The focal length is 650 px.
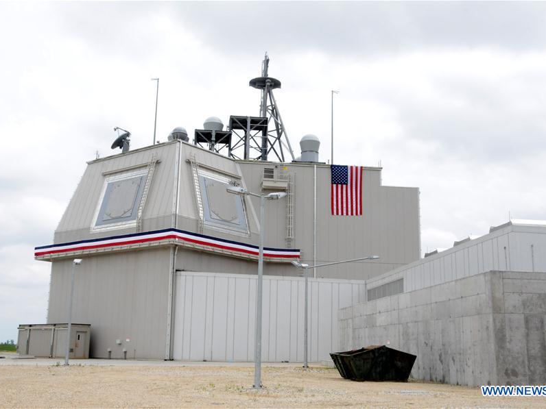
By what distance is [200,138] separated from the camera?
60086 millimetres

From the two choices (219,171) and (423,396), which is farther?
(219,171)

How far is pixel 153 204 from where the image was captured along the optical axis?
47.1 meters

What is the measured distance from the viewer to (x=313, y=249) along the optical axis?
2074 inches

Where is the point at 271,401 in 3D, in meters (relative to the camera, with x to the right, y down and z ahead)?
(-0.05, 5.62, 18.39)

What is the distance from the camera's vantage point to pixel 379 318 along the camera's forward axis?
3581 centimetres

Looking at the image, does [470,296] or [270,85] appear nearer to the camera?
[470,296]

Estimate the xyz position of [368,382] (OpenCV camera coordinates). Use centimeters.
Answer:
(396, 739, 2670)

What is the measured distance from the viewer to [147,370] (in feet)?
101

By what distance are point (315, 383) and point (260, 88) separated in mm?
42721

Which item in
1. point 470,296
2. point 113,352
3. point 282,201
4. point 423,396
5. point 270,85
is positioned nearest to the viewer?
point 423,396

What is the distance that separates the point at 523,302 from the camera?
2426cm

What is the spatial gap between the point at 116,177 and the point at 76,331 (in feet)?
42.6

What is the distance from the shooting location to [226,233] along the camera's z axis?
48171mm

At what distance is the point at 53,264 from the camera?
169ft

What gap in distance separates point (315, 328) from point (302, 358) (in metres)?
2.41

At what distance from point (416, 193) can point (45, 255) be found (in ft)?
102

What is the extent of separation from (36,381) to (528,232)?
2118cm

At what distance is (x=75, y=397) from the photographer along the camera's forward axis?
1909cm

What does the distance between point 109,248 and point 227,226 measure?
8702mm

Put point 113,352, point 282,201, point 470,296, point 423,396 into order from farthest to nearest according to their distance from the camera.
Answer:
1. point 282,201
2. point 113,352
3. point 470,296
4. point 423,396

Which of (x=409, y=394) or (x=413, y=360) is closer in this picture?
(x=409, y=394)

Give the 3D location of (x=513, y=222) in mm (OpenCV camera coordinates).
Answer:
(10748, 827, 28746)
